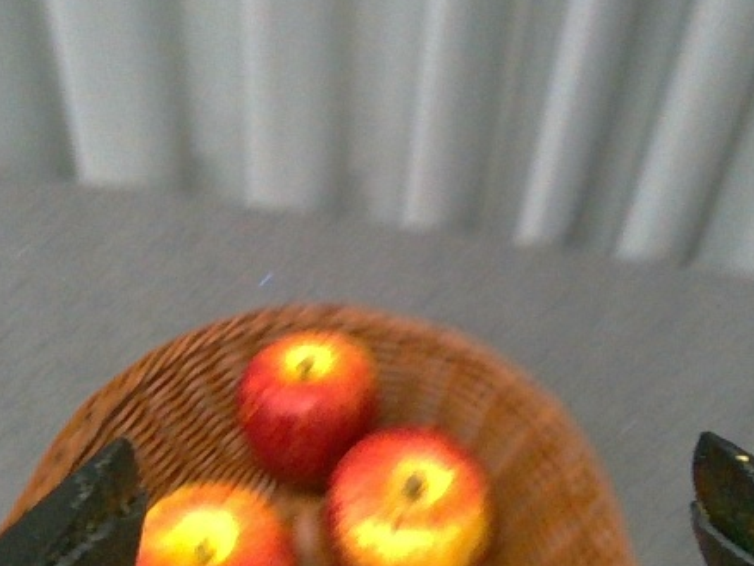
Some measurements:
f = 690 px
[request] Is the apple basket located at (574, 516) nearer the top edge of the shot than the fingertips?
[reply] No.
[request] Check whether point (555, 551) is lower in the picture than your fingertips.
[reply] Yes.
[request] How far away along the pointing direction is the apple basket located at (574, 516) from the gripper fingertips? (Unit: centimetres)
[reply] Roughly 12.4 centimetres ahead of the tips.
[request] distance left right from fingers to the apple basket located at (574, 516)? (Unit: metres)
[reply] 0.089 metres to the right to line up with the apple basket located at (574, 516).
